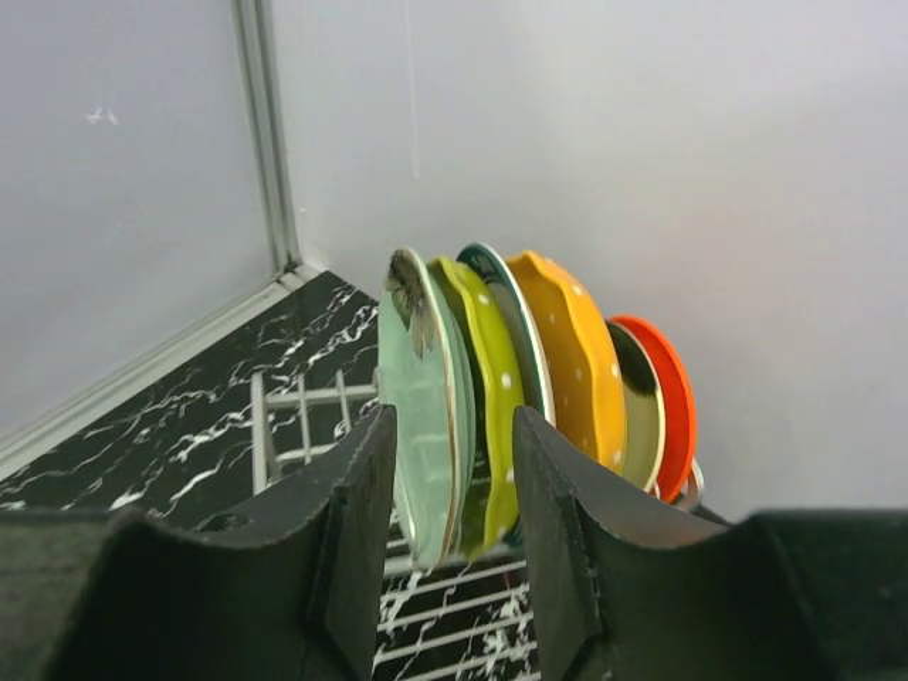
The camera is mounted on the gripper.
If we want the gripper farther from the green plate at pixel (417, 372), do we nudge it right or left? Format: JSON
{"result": "right"}
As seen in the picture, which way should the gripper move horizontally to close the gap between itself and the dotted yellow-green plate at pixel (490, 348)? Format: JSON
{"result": "right"}
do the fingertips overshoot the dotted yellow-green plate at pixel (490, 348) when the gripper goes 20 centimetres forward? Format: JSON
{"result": true}
